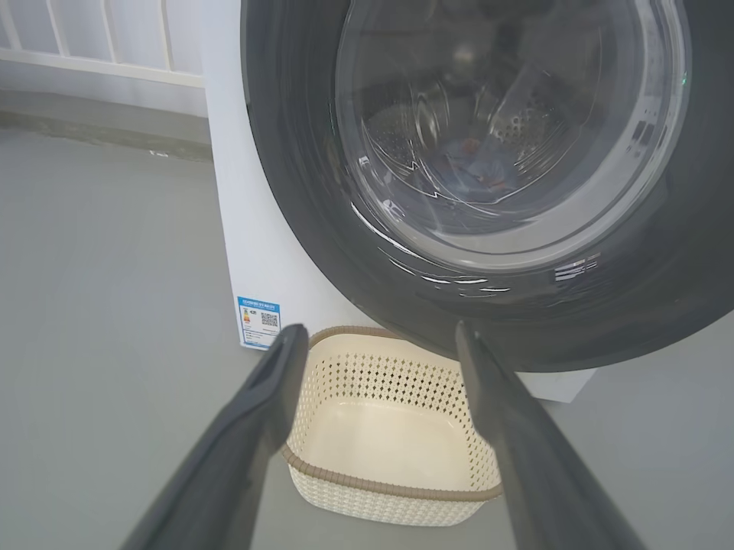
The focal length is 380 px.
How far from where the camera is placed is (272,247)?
19.63 inches

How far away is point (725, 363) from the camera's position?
0.736 meters

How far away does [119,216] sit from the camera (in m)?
0.852

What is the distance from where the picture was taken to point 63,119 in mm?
1083

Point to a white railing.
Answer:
(57, 61)

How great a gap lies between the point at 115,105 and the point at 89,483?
3.909 ft

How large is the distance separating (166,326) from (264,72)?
0.495 meters

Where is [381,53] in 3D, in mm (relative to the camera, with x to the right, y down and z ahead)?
(15, -225, 369)

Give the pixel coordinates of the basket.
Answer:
(379,337)

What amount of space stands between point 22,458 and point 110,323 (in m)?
0.231

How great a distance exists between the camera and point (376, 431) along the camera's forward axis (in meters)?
0.559

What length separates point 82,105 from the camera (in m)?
1.180

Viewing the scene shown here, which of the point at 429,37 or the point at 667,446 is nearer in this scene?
the point at 429,37

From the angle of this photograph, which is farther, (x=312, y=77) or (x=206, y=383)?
(x=206, y=383)

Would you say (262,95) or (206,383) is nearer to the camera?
(262,95)

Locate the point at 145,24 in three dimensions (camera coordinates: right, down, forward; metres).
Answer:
(-0.602, -0.684, 1.001)

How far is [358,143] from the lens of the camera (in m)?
0.413

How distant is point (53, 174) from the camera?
946mm

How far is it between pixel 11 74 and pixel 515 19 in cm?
163.1

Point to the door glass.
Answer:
(473, 163)
